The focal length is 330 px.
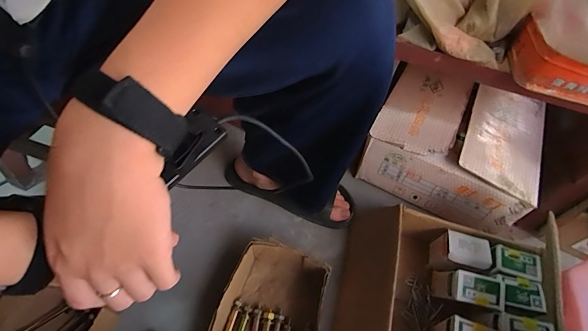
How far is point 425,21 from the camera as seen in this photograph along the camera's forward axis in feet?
1.508

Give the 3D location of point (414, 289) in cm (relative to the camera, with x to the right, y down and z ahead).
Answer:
(22.1, 22.7, 60.3)

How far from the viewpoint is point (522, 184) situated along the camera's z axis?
0.599m

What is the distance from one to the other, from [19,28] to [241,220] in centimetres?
46.9

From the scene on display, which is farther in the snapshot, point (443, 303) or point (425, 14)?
point (443, 303)

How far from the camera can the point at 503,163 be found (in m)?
0.620

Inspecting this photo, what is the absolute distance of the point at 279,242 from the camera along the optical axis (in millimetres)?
577

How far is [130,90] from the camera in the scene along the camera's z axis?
0.563ft

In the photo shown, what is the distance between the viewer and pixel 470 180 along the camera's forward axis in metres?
0.603

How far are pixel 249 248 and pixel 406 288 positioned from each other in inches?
11.76

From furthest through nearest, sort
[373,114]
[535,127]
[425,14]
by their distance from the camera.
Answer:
1. [535,127]
2. [425,14]
3. [373,114]

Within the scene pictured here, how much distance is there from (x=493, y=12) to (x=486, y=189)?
0.986 ft

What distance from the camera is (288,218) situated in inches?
26.70

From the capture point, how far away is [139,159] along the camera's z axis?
0.187m

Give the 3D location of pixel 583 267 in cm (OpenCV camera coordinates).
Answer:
(44.8, 15.8, 51.0)

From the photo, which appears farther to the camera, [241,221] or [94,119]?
[241,221]

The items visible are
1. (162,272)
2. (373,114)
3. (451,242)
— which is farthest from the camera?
(451,242)

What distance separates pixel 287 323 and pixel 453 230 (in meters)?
0.328

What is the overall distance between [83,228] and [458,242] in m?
0.554

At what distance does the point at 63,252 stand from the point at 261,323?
40.8cm

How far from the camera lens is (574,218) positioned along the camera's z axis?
2.079 ft

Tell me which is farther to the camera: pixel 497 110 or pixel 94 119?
pixel 497 110

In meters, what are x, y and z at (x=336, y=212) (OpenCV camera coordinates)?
(0.085, 0.095, 0.668)
